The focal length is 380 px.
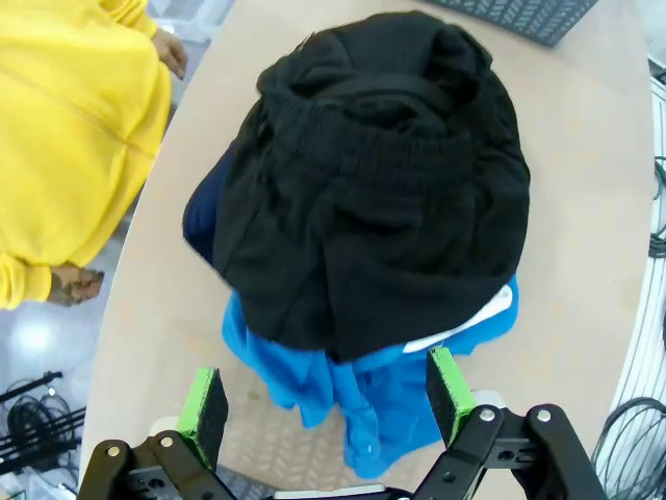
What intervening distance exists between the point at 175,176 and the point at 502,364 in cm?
39.5

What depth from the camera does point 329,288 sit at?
187 mm

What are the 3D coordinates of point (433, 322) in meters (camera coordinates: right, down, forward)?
(0.056, 0.038, 0.199)

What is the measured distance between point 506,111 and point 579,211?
0.621 ft

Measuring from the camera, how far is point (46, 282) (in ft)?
1.401

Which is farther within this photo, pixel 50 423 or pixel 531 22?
pixel 50 423

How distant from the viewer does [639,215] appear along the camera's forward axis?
1.170 ft

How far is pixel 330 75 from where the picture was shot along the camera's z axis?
0.657 feet

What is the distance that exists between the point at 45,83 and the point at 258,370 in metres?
0.370

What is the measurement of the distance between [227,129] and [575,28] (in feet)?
1.621

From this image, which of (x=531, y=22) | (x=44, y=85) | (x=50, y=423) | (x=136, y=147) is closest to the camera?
(x=44, y=85)

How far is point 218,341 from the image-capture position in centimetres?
35.7

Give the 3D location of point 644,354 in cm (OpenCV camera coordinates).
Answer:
(54.2, 17.7, 47.2)

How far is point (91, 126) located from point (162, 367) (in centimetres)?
29.2

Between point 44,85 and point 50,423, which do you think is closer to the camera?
point 44,85

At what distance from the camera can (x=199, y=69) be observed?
38.8 cm

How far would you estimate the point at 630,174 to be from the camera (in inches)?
14.24

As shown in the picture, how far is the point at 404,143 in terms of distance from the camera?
0.576 feet

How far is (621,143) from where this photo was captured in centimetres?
36.6

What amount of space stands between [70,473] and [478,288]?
1.871 meters

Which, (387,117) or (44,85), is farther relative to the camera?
(44,85)

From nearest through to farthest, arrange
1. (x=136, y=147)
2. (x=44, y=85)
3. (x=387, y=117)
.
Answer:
1. (x=387, y=117)
2. (x=44, y=85)
3. (x=136, y=147)

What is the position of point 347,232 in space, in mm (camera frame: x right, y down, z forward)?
(8, -10, 189)
